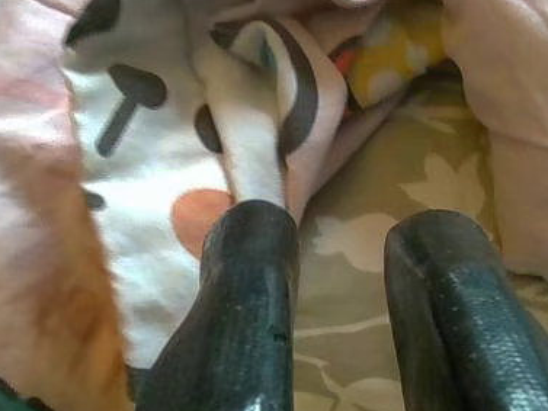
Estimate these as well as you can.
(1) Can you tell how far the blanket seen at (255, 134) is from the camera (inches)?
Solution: 7.7 inches
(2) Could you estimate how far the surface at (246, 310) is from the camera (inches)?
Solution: 2.7 inches
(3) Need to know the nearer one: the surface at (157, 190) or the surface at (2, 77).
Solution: the surface at (157, 190)
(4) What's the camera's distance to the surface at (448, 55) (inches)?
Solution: 8.2 inches
